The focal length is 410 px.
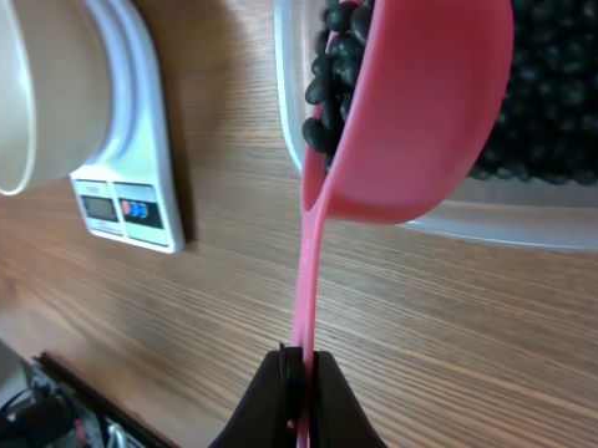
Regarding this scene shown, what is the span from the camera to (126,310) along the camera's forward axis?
18.02 inches

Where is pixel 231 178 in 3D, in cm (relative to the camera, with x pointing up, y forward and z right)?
(3.4, 30.0, -5.0)

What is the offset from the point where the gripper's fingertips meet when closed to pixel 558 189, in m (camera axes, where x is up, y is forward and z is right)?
(0.047, 0.051, 0.095)

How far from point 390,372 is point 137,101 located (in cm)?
26.5

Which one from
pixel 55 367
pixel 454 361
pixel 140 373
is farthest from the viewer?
pixel 55 367

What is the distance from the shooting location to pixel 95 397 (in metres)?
0.572

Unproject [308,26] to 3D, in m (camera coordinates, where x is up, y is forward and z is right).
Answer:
(0.078, 0.158, 0.004)

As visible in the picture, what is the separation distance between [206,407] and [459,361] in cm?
27.5

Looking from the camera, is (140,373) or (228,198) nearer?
(228,198)

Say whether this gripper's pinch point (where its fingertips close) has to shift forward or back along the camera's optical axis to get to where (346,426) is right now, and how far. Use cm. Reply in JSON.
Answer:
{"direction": "back", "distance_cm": 3.5}

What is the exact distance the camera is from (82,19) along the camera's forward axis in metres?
0.274

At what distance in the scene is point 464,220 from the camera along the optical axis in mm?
138

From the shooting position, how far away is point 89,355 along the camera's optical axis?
1.851 feet

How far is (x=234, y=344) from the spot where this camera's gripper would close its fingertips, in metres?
0.266

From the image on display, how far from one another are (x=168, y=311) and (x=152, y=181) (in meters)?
0.144

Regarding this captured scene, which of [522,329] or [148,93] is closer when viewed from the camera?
[522,329]

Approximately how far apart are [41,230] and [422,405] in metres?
0.545

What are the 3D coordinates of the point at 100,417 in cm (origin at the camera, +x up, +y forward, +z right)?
(-25.5, 52.9, -26.1)

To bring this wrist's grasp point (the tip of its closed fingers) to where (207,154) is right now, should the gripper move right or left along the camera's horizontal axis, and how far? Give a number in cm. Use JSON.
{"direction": "left", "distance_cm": 7.0}

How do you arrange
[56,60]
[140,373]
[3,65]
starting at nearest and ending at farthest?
1. [56,60]
2. [3,65]
3. [140,373]

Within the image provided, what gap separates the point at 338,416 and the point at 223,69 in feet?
0.860

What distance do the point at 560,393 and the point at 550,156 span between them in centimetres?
12.5

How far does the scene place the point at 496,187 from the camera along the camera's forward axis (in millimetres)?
162

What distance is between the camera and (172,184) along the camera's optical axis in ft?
1.080

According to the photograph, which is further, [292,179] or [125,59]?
[125,59]

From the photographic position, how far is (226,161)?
0.979 feet

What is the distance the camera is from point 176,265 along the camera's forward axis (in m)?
0.373
